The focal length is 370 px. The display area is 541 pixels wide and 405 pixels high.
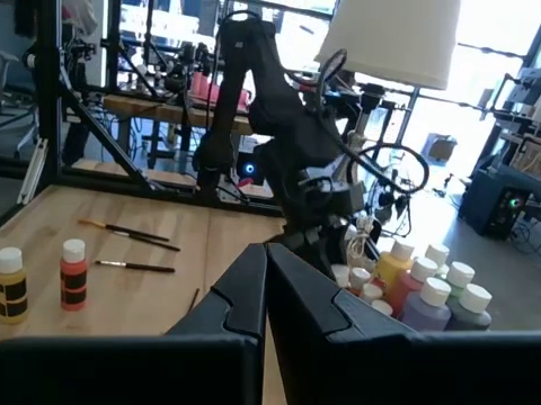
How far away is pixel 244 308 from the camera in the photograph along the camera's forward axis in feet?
0.218

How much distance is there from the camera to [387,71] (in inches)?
24.67

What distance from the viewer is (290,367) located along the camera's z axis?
0.261 ft

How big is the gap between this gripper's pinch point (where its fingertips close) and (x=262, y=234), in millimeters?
694

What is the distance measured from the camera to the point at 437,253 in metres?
0.525

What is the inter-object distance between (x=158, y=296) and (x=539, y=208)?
3.886 meters

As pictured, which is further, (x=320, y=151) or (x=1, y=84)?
(x=1, y=84)

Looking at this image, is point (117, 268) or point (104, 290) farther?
point (117, 268)

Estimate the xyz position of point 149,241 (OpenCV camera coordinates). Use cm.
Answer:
(-22.9, 7.3, 67.5)

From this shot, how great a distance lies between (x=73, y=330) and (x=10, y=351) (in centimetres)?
50.0

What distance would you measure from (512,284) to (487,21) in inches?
113.33

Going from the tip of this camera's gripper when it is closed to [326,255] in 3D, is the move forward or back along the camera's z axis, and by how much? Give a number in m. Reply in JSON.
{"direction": "forward", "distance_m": 0.361}

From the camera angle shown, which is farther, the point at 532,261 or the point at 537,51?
the point at 537,51

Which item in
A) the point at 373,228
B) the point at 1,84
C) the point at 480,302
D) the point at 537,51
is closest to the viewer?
the point at 480,302

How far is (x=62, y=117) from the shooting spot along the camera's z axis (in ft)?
2.453

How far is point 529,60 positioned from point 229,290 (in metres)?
5.005

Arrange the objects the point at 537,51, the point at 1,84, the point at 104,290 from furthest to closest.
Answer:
the point at 537,51 > the point at 1,84 > the point at 104,290

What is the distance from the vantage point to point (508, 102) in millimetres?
3895

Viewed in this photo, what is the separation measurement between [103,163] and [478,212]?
137.71 inches

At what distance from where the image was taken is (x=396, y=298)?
0.494 m

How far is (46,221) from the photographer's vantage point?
0.655m

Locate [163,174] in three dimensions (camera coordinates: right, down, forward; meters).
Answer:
(-0.280, -0.073, 0.941)

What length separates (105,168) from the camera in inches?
35.42

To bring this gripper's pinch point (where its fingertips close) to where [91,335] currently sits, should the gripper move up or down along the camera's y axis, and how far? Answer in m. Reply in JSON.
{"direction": "down", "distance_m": 0.154}

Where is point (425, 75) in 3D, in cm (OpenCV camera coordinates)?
(25.7, -21.2, 63.4)

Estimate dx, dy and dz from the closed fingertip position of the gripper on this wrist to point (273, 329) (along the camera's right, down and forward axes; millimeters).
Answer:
(0, 14, -16)

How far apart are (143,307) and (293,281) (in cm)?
49.7
